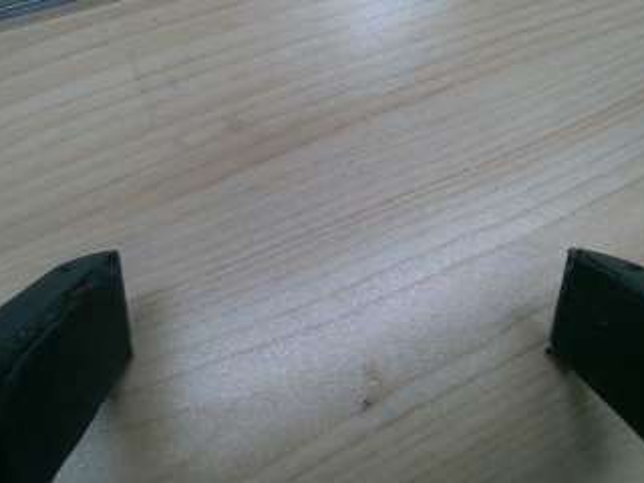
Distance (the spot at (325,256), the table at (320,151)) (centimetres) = 3.2
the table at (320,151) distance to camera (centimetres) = 12.1
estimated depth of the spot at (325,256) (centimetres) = 10.8
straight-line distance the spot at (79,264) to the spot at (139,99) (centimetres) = 7.0
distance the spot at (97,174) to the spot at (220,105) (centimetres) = 4.0
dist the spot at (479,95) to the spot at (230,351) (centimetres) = 10.2
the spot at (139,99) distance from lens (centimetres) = 12.7
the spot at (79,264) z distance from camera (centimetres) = 7.6
